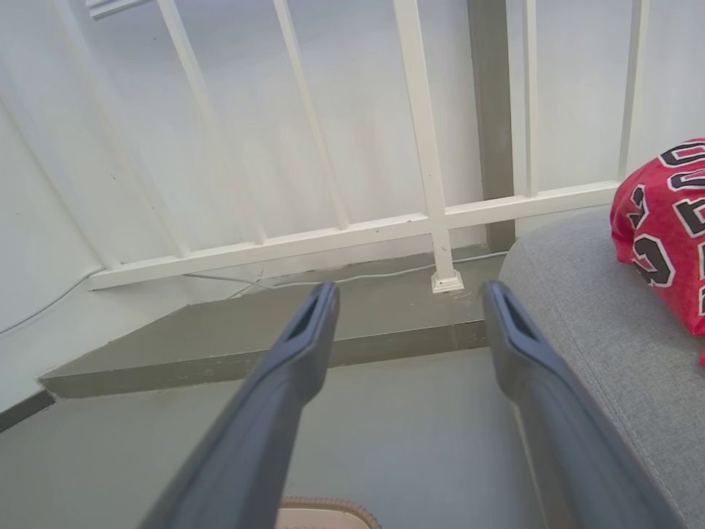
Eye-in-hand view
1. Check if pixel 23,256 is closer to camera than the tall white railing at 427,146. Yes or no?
no
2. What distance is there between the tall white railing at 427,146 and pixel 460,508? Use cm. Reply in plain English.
The vector from the tall white railing at 427,146 to pixel 460,508 has a length of 60.2 centimetres.
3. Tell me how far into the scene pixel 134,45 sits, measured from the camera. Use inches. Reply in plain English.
Along the camera's viewing axis, pixel 134,45 is 33.5 inches out.
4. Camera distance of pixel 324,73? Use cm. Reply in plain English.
Pixel 324,73 has a depth from the camera of 85.0 centimetres.
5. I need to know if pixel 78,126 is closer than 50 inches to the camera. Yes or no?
yes
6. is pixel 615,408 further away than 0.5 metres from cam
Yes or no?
no
